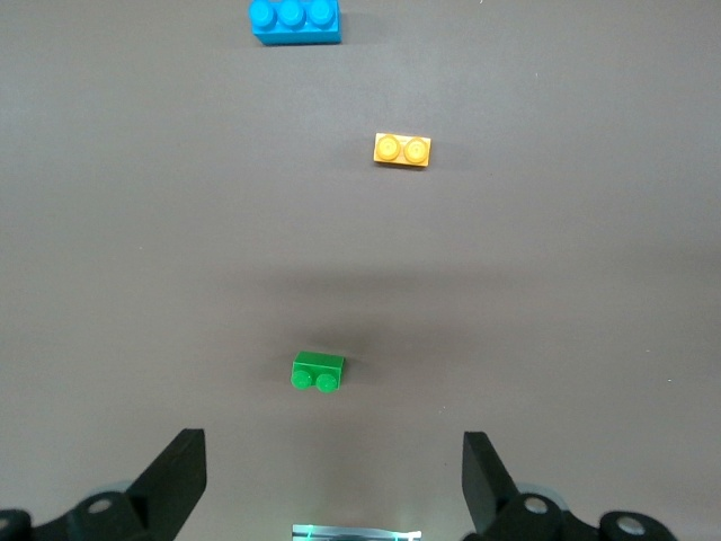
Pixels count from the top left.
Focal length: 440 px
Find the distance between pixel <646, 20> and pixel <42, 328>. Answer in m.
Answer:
The distance is about 0.859m.
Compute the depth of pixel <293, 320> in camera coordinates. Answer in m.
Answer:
0.590m.
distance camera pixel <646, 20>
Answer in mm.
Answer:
It's 483mm away.
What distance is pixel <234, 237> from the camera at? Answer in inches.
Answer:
It's 22.3in away.
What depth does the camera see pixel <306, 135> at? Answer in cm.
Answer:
About 53.3cm.
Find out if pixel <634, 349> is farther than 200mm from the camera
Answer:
yes
